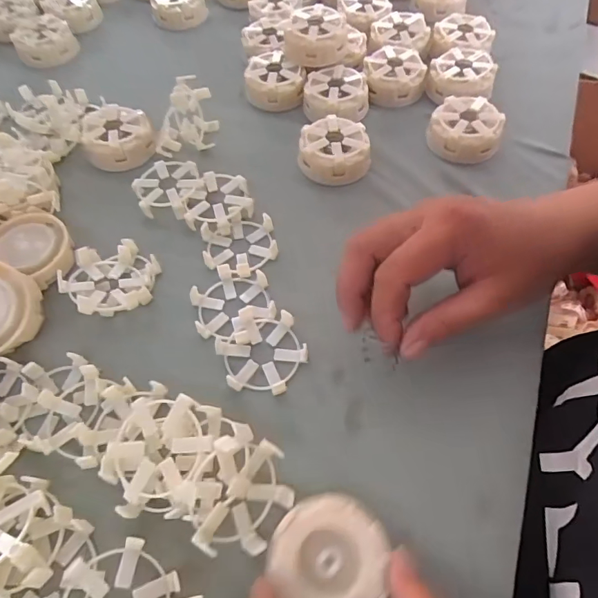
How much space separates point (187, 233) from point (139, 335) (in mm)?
94

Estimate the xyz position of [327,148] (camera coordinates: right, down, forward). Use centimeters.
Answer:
(2.4, -12.7, 37.9)

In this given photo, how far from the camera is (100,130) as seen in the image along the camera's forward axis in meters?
0.384

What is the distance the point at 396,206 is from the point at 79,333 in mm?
264

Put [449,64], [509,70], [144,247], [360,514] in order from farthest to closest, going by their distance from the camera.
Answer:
[509,70] > [449,64] > [144,247] > [360,514]

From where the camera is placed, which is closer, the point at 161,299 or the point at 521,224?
the point at 521,224

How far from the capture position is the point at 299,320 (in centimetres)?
32.4

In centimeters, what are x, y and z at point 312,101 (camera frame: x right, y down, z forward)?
(1.3, -18.4, 41.7)

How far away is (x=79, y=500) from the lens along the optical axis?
0.259 m

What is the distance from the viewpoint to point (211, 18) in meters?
0.508

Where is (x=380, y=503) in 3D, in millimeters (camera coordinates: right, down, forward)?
(47, 118, 258)

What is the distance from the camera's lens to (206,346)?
0.311m

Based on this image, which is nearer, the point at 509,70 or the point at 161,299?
the point at 161,299

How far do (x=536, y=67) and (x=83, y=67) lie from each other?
0.489 m

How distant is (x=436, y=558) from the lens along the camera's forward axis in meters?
0.241

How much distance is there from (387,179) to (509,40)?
0.820ft

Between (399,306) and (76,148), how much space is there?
32.9 centimetres

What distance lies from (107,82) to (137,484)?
1.394ft

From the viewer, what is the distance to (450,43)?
1.467ft

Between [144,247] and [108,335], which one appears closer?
[108,335]

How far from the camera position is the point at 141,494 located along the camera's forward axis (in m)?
0.240

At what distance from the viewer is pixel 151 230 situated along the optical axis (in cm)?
36.3

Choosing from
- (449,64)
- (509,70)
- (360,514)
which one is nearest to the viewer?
(360,514)
